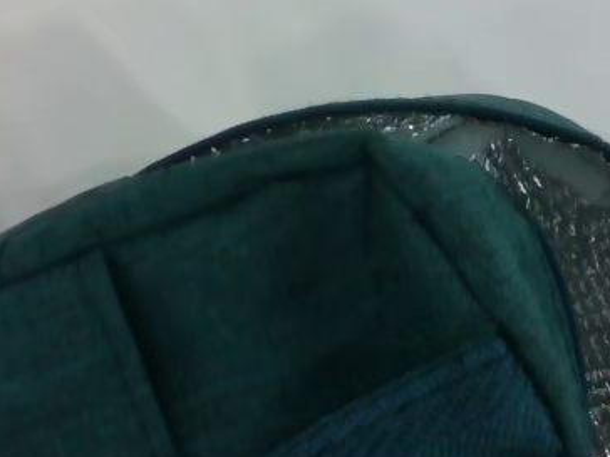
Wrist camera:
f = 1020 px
**please estimate depth for pixel (x=543, y=69)**
About 27.2 inches.

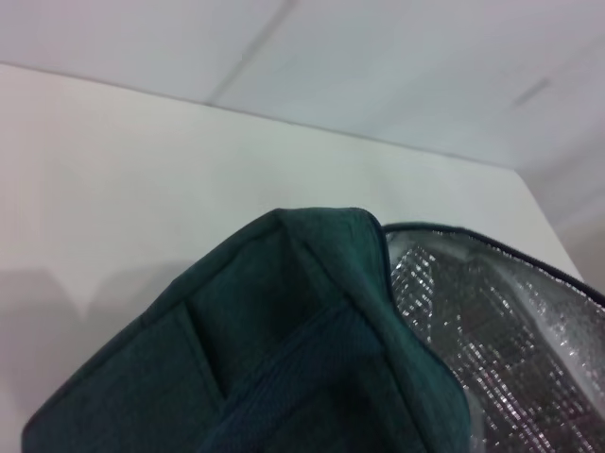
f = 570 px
**please estimate depth for pixel (x=372, y=202)**
About 22.4 inches.

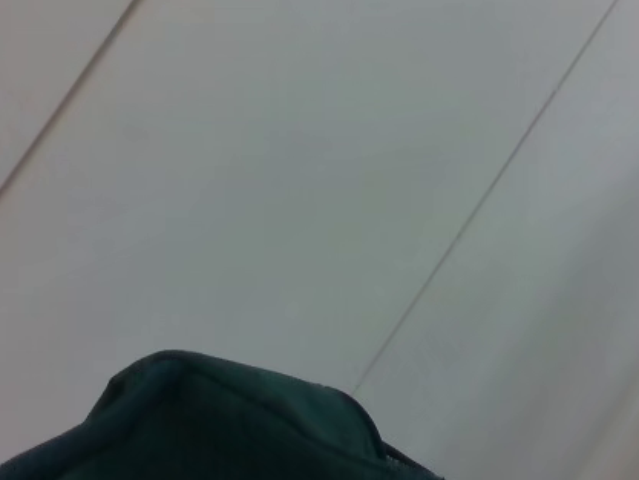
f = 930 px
**please estimate depth for pixel (x=149, y=307)**
About 20.5 inches.

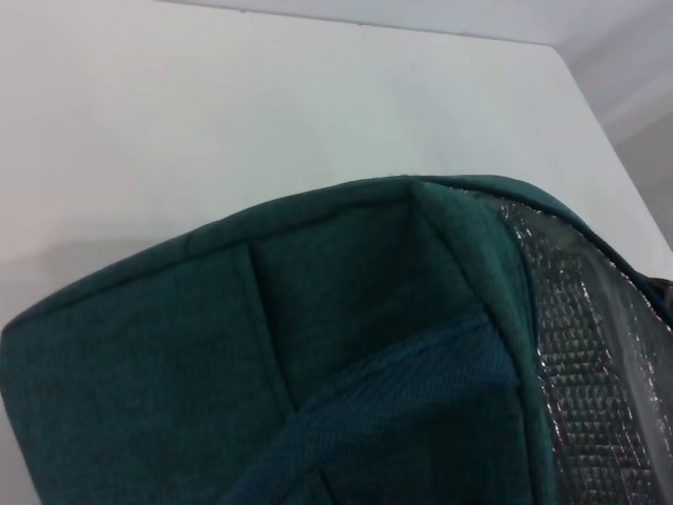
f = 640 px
**please estimate depth for pixel (x=182, y=198)**
About 15.3 inches.

